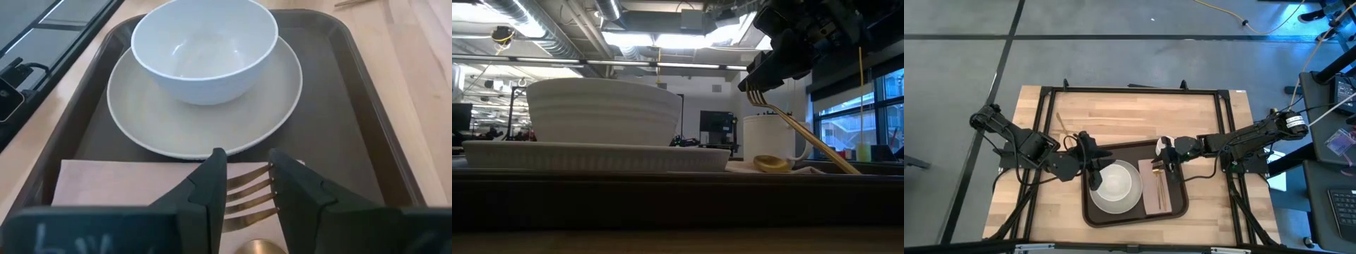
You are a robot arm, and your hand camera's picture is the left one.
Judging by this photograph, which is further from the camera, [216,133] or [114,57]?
[114,57]

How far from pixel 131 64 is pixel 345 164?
272 mm

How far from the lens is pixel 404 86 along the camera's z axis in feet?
0.939

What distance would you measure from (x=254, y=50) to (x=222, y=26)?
54mm

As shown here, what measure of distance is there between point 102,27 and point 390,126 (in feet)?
1.480

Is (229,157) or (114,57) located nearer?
(229,157)

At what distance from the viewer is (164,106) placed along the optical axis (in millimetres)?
269

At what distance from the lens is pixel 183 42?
0.282 metres

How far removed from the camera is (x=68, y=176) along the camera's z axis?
0.224 meters

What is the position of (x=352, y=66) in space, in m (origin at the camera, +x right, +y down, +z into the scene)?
(0.162, -0.079, 0.293)

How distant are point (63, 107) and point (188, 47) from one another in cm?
18.0

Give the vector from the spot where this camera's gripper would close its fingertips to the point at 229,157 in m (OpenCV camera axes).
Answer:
(-0.007, 0.013, 0.129)

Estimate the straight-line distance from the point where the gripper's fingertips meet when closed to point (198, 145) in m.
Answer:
0.131

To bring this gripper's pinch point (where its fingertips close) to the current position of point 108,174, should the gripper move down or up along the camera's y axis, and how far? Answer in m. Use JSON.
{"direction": "down", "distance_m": 0.028}

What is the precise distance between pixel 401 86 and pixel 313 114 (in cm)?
12.9

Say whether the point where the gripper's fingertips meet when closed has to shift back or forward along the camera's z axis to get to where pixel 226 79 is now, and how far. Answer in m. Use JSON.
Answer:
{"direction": "forward", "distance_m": 0.087}

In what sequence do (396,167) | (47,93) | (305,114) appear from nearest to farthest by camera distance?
(396,167) → (305,114) → (47,93)

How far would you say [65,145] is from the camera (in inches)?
9.53

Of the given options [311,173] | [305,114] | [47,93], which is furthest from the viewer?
[47,93]

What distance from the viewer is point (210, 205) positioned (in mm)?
66

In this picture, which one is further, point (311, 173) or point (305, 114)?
point (305, 114)

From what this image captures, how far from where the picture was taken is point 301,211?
7.2 centimetres

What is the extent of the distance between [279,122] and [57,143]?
0.748ft

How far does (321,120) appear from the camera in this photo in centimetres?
25.9

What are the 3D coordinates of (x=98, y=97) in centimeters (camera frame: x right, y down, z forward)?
(-16.2, -3.7, 29.0)

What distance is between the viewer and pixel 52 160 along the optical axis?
22.7 centimetres

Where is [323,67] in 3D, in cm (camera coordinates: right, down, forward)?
(13.1, -7.9, 30.6)
